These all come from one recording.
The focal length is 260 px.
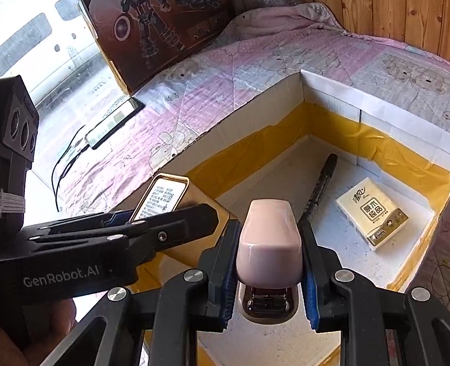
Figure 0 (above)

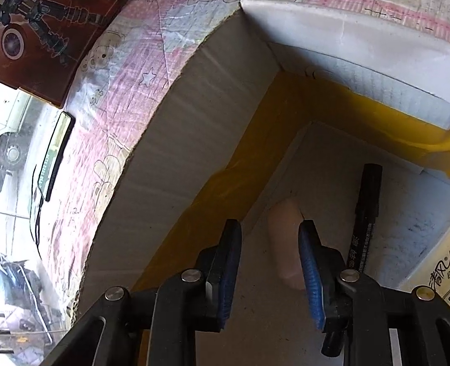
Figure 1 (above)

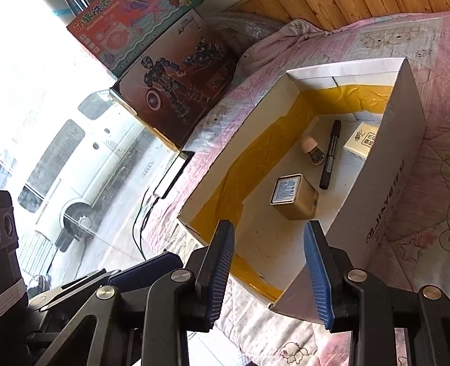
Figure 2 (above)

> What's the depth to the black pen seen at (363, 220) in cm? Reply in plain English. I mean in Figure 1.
14.1 cm from the camera.
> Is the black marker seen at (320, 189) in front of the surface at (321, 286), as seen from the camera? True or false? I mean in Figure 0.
false
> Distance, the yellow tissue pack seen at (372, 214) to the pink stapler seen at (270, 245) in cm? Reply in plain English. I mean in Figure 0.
21.4 cm
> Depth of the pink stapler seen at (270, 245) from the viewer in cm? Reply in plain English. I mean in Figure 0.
Estimated at 8.5 cm.
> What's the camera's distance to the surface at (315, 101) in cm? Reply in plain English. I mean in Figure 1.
The surface at (315, 101) sits about 13.2 cm away.
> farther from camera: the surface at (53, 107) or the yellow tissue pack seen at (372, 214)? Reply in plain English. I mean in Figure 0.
The surface at (53, 107) is further away.
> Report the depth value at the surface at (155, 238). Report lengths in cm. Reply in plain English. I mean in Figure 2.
Looks like 65.1 cm.
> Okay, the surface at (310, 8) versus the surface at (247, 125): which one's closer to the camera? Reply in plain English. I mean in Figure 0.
the surface at (247, 125)
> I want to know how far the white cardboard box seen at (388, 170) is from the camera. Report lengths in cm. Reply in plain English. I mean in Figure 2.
21.7 cm.
